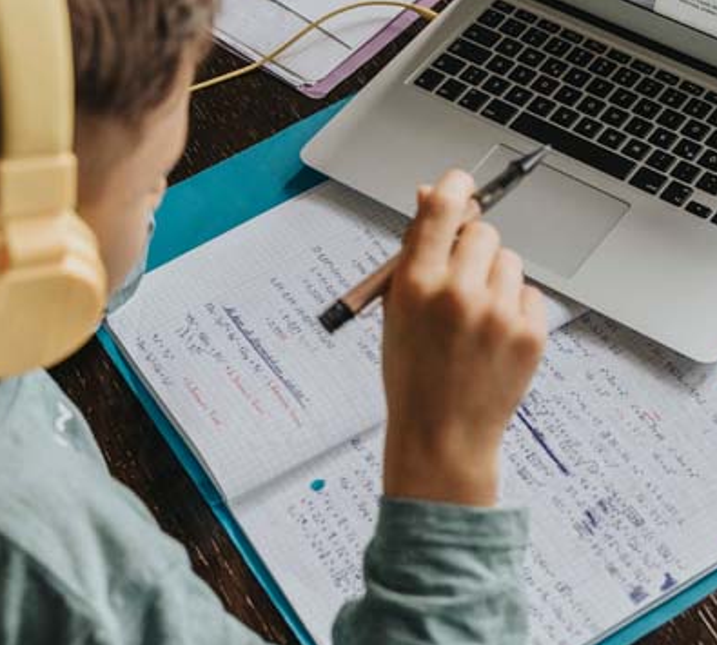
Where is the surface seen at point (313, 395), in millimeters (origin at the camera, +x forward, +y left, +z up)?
(792, 27, -43)

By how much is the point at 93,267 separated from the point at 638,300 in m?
0.45

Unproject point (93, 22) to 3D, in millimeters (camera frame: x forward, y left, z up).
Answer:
(454, 92, 104)

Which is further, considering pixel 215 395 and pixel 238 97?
pixel 238 97

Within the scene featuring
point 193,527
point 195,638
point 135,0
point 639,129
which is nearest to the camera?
point 135,0

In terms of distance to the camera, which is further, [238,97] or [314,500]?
[238,97]

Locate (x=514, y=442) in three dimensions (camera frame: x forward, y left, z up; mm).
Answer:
(772, -90, -69)

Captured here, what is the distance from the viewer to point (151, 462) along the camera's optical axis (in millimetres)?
777

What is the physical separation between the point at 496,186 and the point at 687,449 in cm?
20

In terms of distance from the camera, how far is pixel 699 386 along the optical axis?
0.80 metres

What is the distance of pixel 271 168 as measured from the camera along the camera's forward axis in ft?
3.04

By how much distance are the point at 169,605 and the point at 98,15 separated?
0.24m

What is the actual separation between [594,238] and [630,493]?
19 cm

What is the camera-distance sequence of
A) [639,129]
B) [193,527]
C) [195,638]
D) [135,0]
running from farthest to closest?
[639,129], [193,527], [195,638], [135,0]

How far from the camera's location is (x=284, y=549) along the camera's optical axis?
735mm

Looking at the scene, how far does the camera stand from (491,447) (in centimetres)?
62

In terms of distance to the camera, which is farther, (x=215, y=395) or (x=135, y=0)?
(x=215, y=395)

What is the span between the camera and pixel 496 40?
959 mm

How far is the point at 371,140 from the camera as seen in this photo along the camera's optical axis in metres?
0.92

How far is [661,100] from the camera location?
91cm

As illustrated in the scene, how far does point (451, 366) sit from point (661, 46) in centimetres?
43

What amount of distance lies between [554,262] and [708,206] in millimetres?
108

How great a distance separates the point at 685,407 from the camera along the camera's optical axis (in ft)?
2.58
